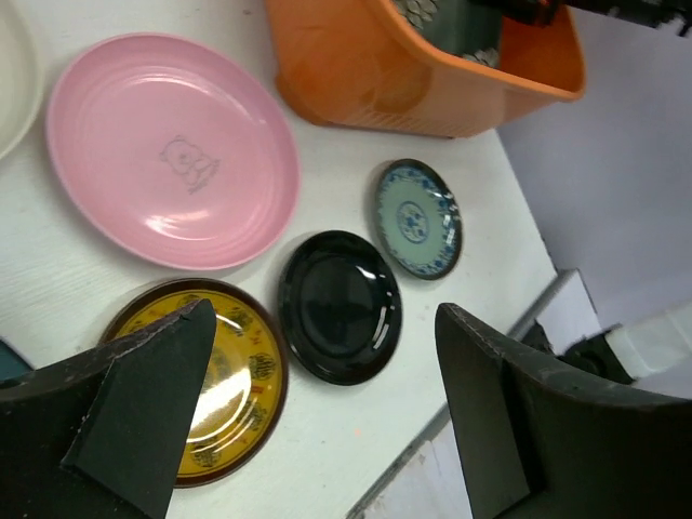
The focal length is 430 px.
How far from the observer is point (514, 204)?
68.9 centimetres

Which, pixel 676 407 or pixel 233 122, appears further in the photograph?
pixel 233 122

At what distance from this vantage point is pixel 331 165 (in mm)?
461

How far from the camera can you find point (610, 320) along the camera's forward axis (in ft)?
2.51

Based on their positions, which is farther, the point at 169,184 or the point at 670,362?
the point at 670,362

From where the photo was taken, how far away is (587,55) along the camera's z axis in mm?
619

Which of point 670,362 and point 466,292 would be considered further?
point 466,292

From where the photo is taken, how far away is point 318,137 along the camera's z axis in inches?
18.00

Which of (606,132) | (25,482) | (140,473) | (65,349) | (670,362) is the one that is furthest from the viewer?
(606,132)

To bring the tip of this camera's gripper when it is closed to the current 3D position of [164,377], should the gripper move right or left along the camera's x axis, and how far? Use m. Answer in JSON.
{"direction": "left", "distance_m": 0.039}

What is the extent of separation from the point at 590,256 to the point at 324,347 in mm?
574

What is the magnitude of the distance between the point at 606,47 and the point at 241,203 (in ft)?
1.90

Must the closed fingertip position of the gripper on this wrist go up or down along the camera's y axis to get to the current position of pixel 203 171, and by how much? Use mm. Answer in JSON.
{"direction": "up", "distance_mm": 96}

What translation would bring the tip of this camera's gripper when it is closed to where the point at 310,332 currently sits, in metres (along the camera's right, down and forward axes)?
(-0.020, 0.047, 0.243)

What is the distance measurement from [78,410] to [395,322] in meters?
0.39

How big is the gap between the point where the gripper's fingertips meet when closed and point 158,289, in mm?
205

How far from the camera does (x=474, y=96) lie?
16.23 inches

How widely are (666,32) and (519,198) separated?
0.914ft

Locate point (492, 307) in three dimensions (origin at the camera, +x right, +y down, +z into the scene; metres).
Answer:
(0.217, 0.062, 0.594)

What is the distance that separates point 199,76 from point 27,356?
10.24 inches

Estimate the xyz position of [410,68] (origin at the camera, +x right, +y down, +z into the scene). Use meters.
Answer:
(0.057, -0.154, 0.333)

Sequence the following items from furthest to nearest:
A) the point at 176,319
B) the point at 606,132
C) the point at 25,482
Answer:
the point at 606,132 → the point at 176,319 → the point at 25,482

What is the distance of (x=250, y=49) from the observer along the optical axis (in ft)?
1.40

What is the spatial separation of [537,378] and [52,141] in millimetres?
320

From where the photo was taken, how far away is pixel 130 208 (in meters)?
0.32

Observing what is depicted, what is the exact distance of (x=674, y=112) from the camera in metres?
0.58

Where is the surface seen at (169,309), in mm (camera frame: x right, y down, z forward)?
(-129, 35, 324)
